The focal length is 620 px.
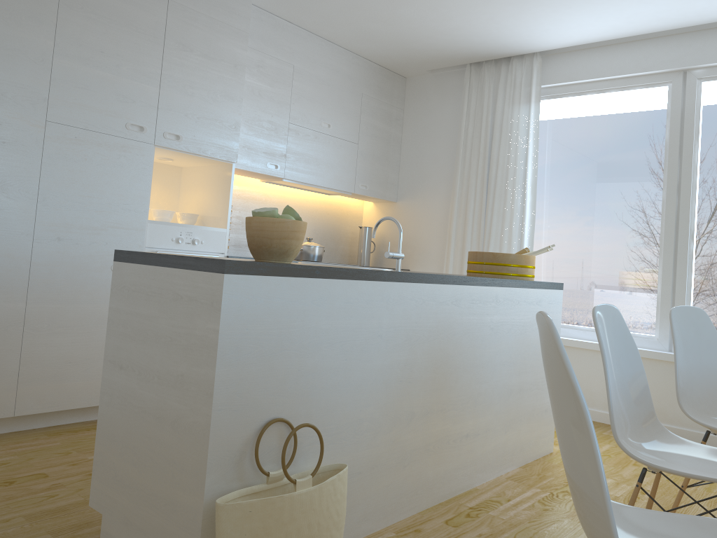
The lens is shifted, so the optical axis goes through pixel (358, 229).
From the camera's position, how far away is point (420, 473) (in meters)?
2.47

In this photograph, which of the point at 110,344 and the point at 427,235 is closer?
the point at 110,344

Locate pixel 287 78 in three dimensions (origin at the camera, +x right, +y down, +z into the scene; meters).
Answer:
(-0.52, -1.11, 4.58)

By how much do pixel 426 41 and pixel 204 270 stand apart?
11.5 feet

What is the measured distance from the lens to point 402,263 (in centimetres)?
554

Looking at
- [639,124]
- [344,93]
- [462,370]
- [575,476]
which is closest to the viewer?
[575,476]

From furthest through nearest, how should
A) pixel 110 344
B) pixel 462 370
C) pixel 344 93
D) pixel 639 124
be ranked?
1. pixel 344 93
2. pixel 639 124
3. pixel 462 370
4. pixel 110 344

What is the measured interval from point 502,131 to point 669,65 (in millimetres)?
1248

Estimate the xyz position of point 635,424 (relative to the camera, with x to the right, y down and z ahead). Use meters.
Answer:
(0.90, 0.63, 2.01)

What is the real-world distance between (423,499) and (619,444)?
97cm

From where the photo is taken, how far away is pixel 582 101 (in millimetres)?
4714

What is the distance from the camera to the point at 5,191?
294cm

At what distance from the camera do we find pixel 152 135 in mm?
3520

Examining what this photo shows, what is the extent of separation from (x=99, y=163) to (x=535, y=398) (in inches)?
104

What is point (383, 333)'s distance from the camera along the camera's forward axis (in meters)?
2.26

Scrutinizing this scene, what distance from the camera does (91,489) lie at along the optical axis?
2.05 meters

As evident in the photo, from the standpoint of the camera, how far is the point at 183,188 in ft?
14.2

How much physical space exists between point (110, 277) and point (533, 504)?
2.39 metres

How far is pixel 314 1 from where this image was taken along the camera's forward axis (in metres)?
4.18

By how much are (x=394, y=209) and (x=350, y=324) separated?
3586 millimetres

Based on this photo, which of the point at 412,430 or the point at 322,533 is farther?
the point at 412,430

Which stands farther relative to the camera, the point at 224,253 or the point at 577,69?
the point at 577,69

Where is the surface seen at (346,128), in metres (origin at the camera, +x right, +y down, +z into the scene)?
(-0.10, -0.83, 5.09)
